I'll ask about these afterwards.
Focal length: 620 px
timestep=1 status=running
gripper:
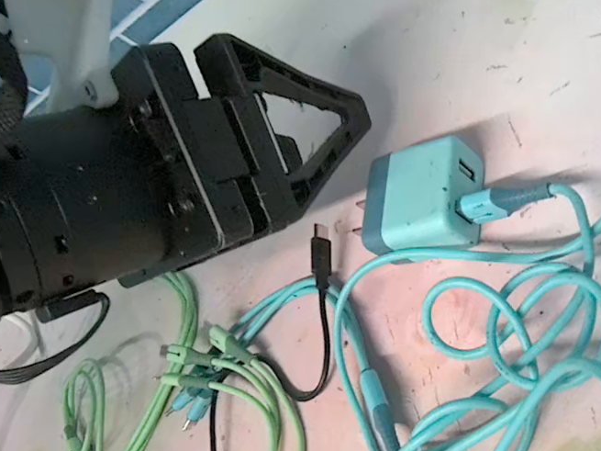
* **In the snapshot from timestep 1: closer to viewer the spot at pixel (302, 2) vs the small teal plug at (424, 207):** the small teal plug at (424, 207)
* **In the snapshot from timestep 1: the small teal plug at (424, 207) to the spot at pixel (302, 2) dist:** 24.1 centimetres
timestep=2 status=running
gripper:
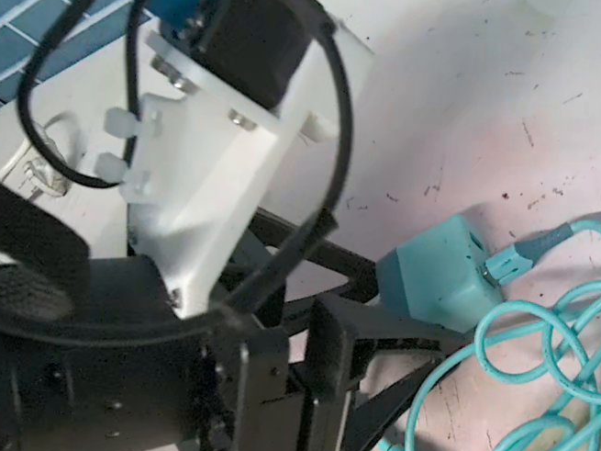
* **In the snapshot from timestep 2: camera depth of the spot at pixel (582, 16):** 28.9 centimetres
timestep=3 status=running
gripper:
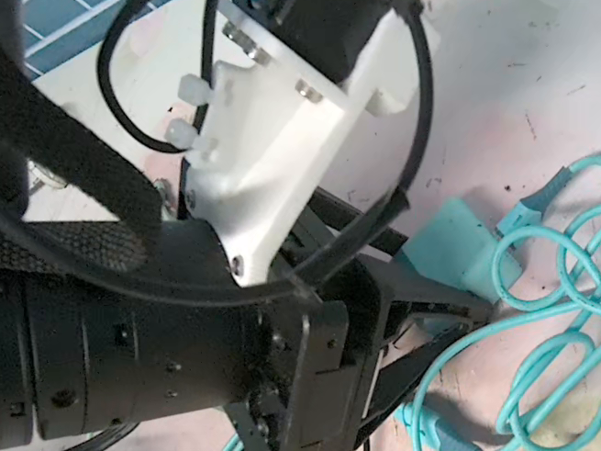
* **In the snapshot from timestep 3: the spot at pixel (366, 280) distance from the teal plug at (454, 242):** 7.7 centimetres
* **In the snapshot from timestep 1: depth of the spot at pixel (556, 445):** 19.2 centimetres
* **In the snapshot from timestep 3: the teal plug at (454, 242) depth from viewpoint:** 25.6 centimetres
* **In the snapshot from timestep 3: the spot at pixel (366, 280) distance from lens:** 19.4 centimetres
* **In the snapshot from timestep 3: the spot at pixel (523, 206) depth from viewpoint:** 25.1 centimetres
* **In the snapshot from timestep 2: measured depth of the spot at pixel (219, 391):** 19.0 centimetres
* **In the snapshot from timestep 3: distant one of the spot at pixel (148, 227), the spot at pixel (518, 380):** the spot at pixel (518, 380)
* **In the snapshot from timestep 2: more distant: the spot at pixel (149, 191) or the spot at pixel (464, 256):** the spot at pixel (464, 256)
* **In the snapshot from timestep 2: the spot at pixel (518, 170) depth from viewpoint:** 27.6 centimetres
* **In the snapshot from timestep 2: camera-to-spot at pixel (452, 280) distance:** 24.7 centimetres
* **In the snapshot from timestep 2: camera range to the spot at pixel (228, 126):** 18.7 centimetres
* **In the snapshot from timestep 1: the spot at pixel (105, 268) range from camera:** 24.4 centimetres
